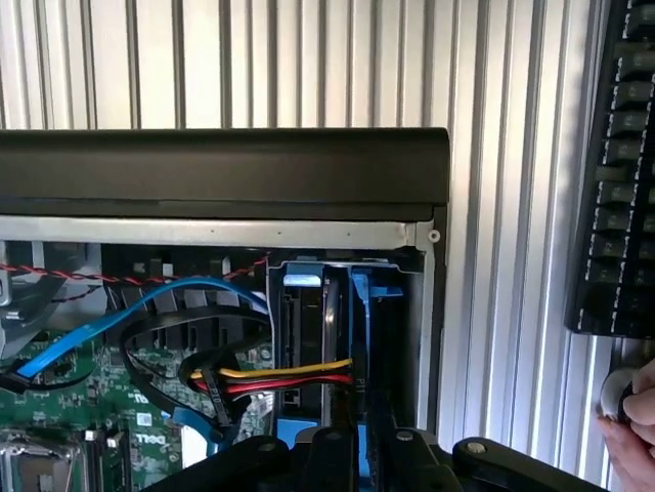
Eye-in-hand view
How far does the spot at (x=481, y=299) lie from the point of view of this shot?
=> Approximately 33.0 cm.
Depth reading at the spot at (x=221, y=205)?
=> Approximately 16.4 cm.
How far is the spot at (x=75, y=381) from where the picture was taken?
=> Approximately 33.0 cm.
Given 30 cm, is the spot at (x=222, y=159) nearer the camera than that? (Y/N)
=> Y.
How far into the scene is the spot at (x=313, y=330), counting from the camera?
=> Approximately 18.5 cm.
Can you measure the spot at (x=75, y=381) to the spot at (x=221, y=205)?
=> Approximately 26.6 cm.
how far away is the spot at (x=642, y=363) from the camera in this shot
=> Approximately 32.2 cm.
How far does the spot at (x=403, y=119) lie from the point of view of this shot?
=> Approximately 31.8 cm.
